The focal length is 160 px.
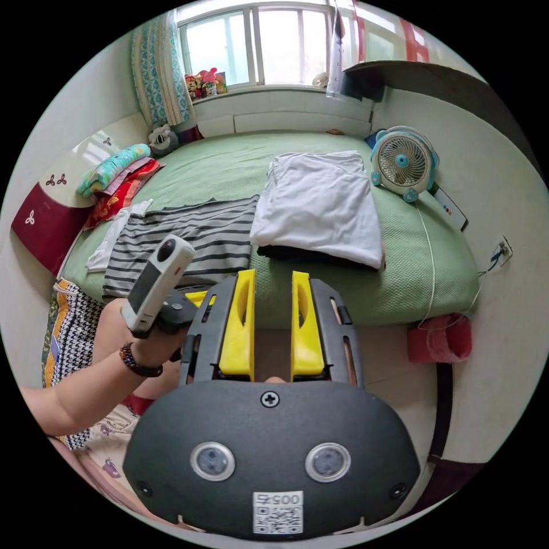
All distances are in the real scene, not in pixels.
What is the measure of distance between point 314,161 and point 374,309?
1.353ft

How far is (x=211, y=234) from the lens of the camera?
382mm

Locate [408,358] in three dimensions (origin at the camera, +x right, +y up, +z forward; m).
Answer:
(0.714, -0.424, 0.619)

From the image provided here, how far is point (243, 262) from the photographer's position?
0.343 m

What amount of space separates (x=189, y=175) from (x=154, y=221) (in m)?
0.396

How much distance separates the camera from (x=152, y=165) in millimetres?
752

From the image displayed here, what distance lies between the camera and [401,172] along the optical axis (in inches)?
16.51

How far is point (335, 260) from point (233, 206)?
1.168ft

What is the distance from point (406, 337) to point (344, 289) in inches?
28.71

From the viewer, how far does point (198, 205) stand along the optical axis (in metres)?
0.477

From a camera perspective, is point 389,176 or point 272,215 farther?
point 389,176

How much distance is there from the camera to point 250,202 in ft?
1.507

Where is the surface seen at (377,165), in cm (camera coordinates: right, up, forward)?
(42.0, 46.9, 47.6)

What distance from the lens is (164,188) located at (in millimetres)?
627

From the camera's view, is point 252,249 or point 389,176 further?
point 389,176

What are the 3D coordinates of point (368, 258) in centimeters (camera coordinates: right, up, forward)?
(17.7, 4.2, 27.5)

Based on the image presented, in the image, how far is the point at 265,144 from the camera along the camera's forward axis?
858 millimetres

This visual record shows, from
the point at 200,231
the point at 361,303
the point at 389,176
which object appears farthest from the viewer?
the point at 389,176

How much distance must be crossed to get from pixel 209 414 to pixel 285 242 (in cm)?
24.7

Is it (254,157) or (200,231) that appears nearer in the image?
(200,231)

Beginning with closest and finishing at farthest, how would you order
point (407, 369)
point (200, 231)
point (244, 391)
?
point (244, 391) < point (200, 231) < point (407, 369)

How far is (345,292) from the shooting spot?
33.5 centimetres

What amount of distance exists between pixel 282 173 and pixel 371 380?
89.9 centimetres
